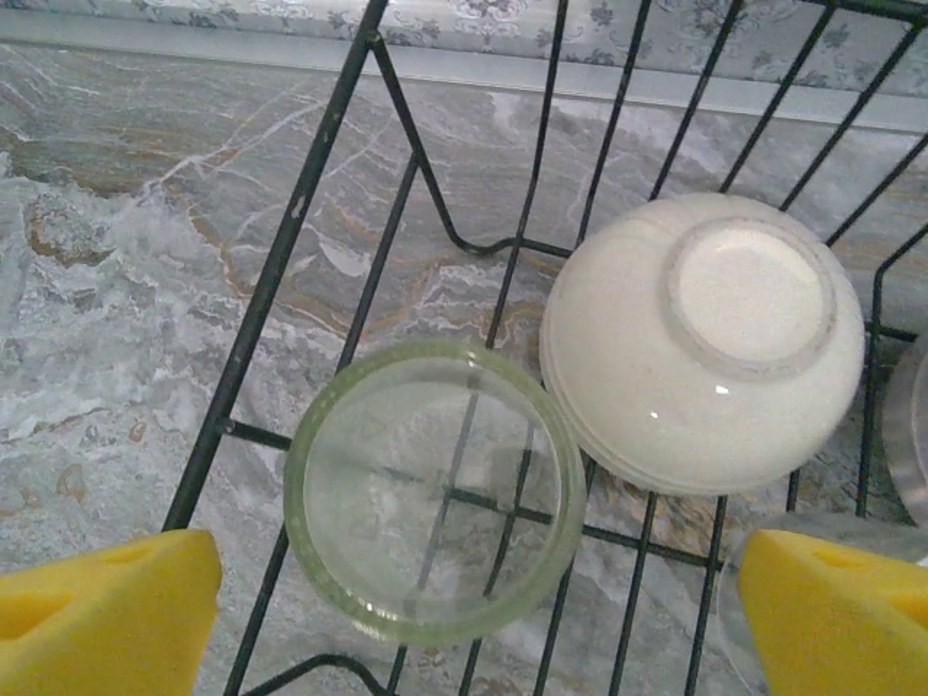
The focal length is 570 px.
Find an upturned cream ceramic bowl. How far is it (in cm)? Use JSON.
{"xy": [703, 341], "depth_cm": 16.6}
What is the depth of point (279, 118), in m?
0.295
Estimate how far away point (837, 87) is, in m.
0.301
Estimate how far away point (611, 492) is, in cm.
24.1
